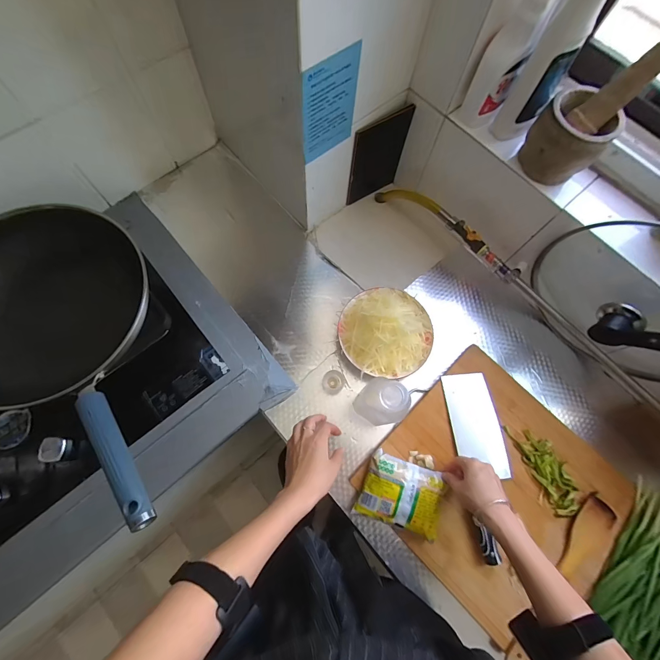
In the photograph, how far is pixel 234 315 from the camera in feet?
2.21

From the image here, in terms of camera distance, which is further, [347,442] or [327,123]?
[347,442]

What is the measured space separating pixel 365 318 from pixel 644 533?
579 millimetres

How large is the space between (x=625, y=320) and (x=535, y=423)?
0.744 ft

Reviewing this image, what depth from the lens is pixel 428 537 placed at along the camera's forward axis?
1.742ft

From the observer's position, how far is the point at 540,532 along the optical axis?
0.56m

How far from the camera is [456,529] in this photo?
553mm

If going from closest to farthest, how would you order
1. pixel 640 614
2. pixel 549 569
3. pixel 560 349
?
pixel 549 569 → pixel 640 614 → pixel 560 349

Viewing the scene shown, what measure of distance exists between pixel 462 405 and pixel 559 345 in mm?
260

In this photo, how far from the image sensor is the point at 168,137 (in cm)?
72.1

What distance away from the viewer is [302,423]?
0.51m

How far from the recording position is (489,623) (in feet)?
1.69

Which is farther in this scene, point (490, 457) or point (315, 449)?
point (490, 457)

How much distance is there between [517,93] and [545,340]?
461 millimetres

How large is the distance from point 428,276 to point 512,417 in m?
0.33

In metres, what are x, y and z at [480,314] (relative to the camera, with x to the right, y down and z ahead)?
(0.313, -0.032, 0.693)

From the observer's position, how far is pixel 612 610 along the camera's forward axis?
1.698ft

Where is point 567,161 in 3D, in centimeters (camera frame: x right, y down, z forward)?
(35.0, -24.8, 48.9)

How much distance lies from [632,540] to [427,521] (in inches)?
13.46

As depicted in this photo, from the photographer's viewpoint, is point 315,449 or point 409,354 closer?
point 315,449

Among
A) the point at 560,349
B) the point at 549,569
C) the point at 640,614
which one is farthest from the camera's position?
the point at 560,349

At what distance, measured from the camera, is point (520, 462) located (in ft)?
1.94

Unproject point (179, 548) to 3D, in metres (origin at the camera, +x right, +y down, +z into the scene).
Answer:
(-0.548, 0.797, 1.208)
